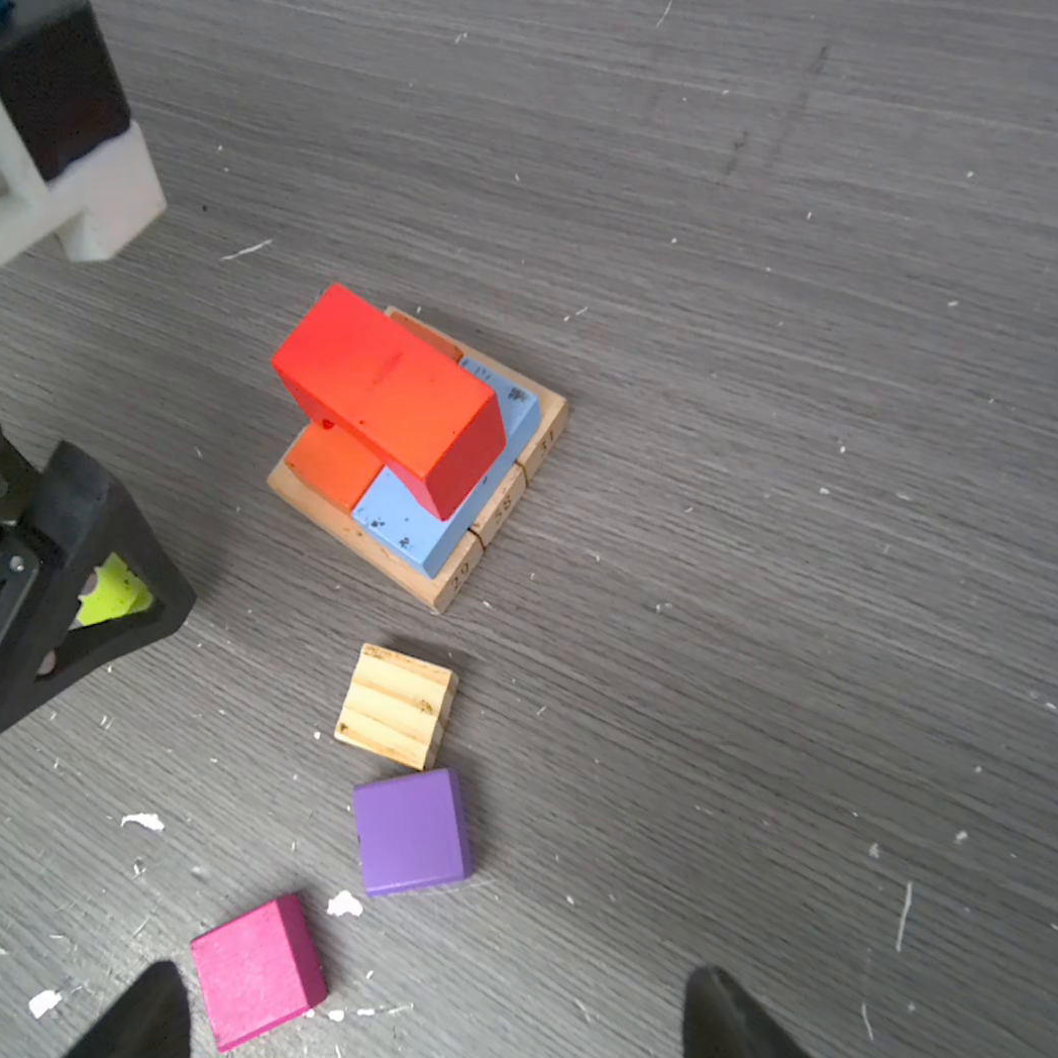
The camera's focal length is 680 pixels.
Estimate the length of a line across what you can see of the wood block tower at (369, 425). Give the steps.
Physical size ≈ 8.0 cm
Endpoints: (276, 370), (511, 511)
Apparent size = √((511 − 276)² + (511 − 370)²) = 274 px
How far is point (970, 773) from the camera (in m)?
0.181
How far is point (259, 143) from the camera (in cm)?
29.6
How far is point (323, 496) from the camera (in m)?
0.218
